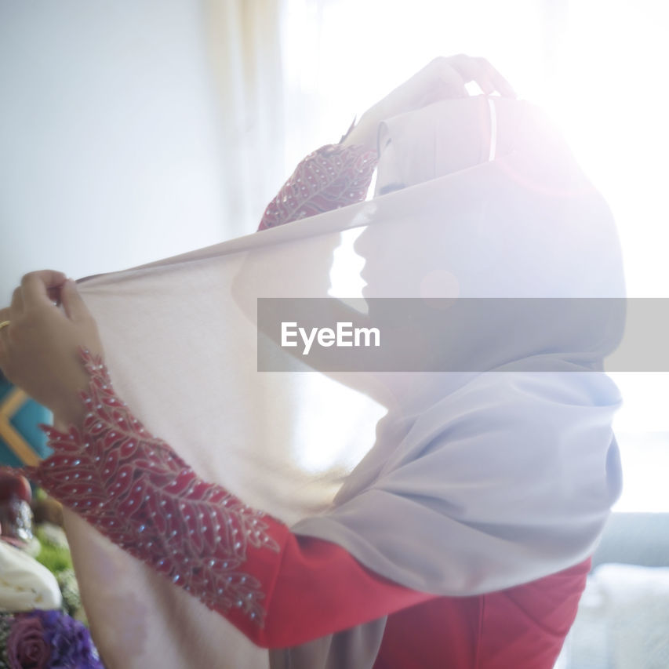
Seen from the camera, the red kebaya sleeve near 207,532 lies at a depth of 0.483 m.
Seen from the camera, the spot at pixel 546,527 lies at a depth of 0.529 m.
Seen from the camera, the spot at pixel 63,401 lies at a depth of 0.511 m.
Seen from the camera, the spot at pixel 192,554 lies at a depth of 0.482 m.
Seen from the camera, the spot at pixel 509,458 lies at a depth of 0.534 m.
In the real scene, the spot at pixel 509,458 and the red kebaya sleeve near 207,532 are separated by 0.211 m, point to point.
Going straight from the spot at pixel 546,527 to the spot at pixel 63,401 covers 0.345 m.
